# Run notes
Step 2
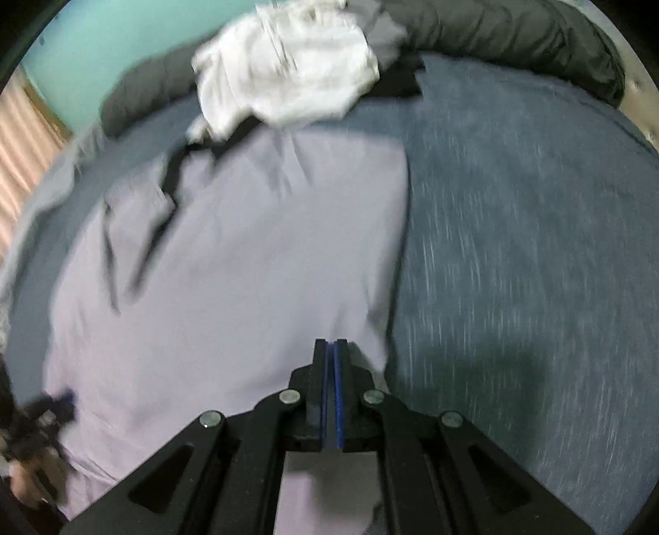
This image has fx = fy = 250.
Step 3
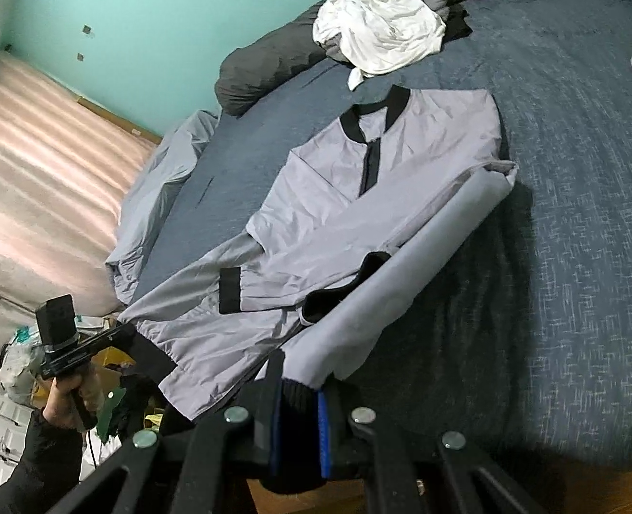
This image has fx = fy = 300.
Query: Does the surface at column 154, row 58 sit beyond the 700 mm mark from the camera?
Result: yep
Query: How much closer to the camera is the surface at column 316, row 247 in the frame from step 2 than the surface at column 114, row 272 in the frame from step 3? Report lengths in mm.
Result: 988 mm
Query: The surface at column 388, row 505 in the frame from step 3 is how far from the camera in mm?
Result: 42 mm
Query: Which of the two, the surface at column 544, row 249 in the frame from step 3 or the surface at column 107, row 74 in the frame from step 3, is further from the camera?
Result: the surface at column 107, row 74 in the frame from step 3
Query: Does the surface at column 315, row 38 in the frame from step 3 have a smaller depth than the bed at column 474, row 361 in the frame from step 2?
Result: nope
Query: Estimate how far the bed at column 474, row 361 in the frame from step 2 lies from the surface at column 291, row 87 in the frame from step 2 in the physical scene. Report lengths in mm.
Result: 407 mm
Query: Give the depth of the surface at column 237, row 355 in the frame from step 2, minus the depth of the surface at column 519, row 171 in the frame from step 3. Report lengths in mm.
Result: -158 mm
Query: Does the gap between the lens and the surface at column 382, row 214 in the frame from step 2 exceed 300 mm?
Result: nope
